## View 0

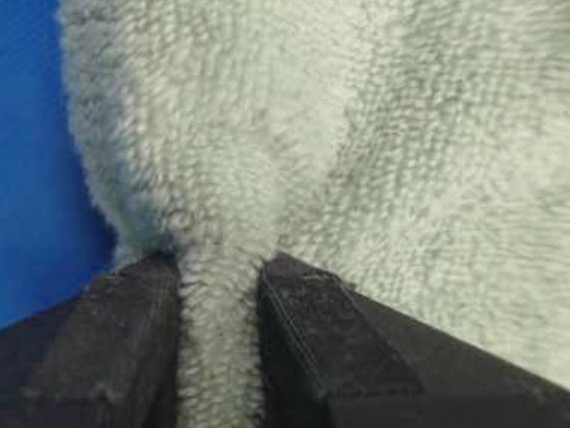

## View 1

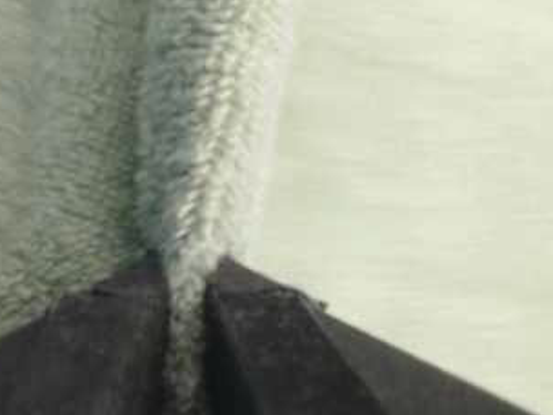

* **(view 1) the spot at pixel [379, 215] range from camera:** 244 millimetres.
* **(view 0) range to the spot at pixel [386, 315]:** 120 millimetres.
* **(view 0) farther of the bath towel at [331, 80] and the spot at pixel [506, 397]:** The bath towel at [331, 80].
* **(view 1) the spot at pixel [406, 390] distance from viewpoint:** 108 millimetres.
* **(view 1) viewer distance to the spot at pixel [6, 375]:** 107 millimetres.
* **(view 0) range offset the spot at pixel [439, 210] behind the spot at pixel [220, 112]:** 23 millimetres.
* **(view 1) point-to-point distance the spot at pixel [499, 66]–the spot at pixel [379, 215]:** 41 millimetres.
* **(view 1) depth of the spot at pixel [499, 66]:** 252 millimetres.
